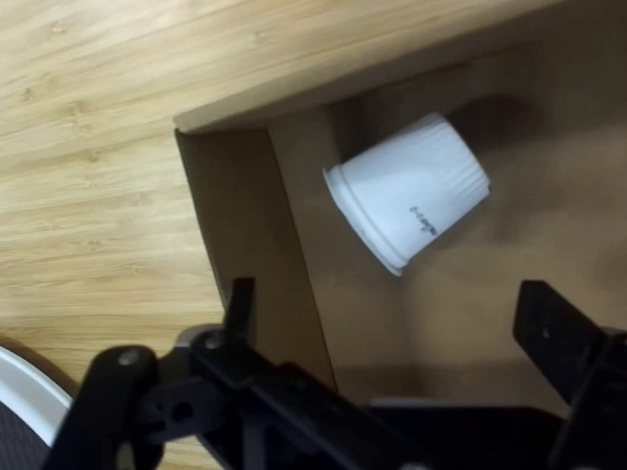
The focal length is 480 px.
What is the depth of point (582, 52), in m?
0.169
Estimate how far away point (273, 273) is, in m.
0.203
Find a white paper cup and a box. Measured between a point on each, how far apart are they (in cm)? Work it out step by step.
White paper cup: pixel (408, 187), depth ~ 16.1 cm
Box: pixel (577, 100), depth ~ 17.3 cm
Difference in the image plane ~ 7.1 cm
Depth difference = 17.3 - 16.1 = 1.2 cm
Total distance = sqrt(difference in the image plane**2 + depth difference**2) = sqrt(7.1**2 + 1.2**2) = 7.2 cm
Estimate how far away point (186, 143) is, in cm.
16.0
